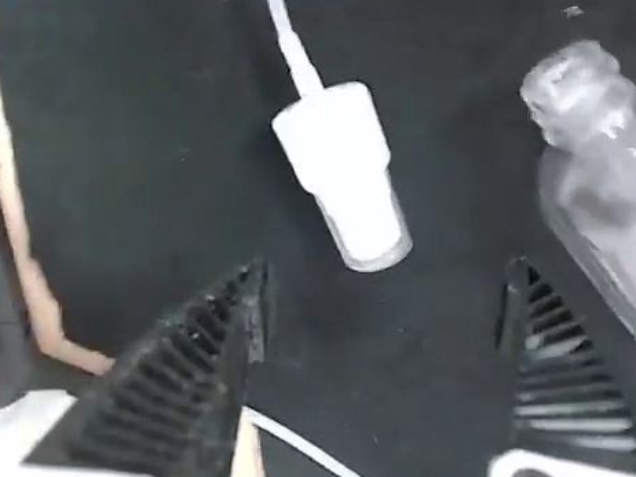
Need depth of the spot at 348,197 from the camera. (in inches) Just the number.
6.0
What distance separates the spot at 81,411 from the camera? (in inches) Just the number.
3.5
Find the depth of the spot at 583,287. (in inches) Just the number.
7.0
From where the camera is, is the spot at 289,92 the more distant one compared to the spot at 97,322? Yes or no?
no
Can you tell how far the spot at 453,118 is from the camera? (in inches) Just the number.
6.2
